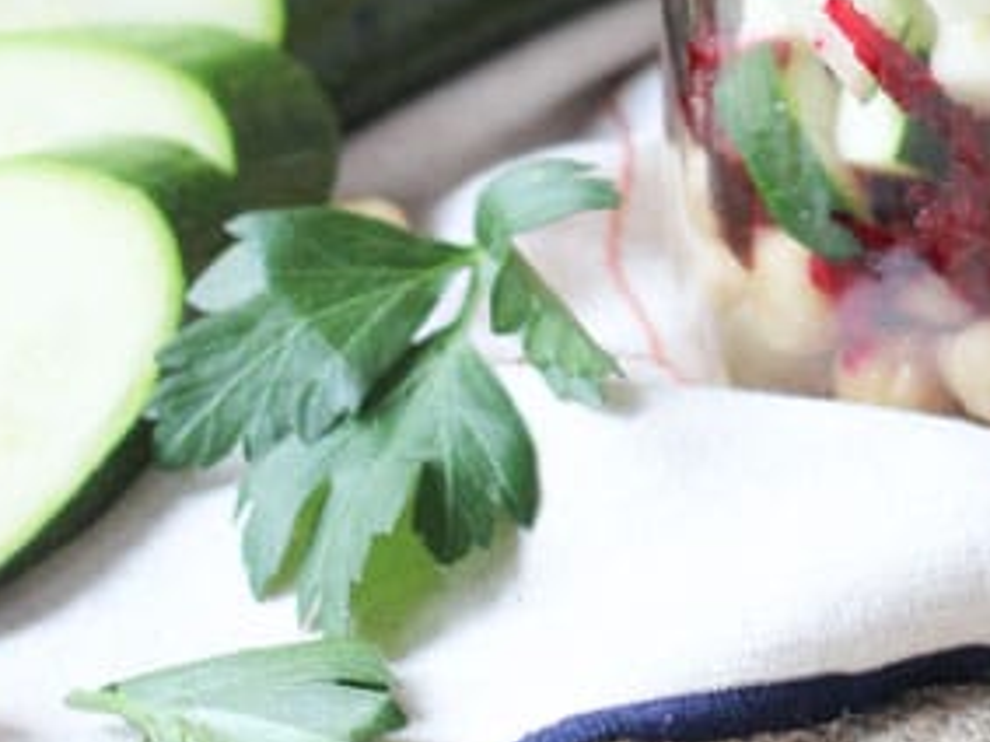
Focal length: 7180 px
[request] Please report the distance between the lens and the green herb sprig on cloth located at (376, 390). No need to be exact.
[reply] 683 mm
[request] Determine whether the green herb sprig on cloth located at (376, 390) is narrower than 20 mm. Reply YES or NO.
[reply] NO
